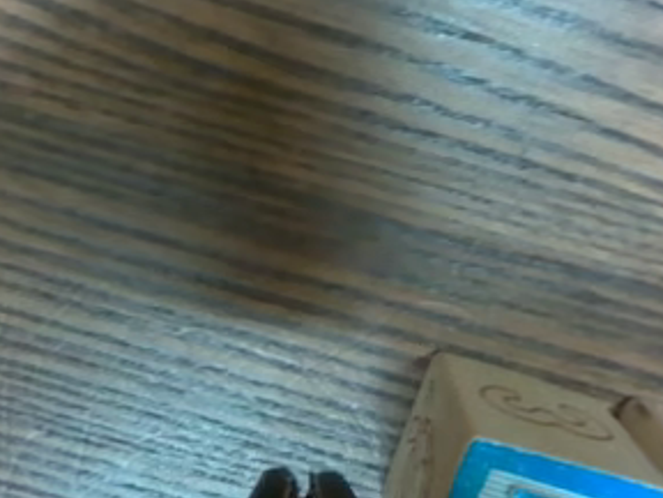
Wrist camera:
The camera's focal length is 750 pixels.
The distance from the camera to point (155, 395) is 0.126 metres.
Straight-line distance, point (143, 374) to point (286, 31): 0.061 metres.
Relative to the camera, point (286, 31) sits at a depth of 0.112 metres.
